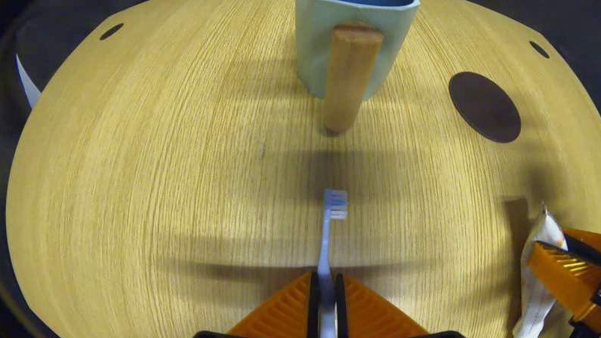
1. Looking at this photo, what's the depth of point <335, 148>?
6.6 in
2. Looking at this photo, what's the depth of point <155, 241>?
5.9 in
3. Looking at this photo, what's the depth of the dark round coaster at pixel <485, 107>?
7.1 in
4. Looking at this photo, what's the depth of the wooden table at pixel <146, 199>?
6.3 in
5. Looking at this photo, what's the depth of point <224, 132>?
6.9 in
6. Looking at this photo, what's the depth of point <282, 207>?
6.1 in
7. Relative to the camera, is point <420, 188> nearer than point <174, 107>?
Yes
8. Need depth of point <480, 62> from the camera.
8.1 in
